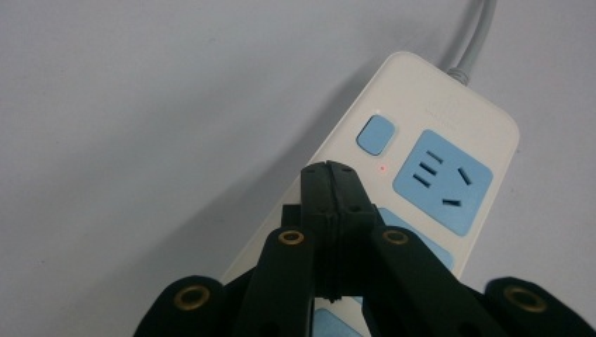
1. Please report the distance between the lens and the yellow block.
This photo doesn't show any yellow block.
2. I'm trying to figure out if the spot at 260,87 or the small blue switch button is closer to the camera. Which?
the small blue switch button
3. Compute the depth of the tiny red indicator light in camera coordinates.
~12.1 centimeters
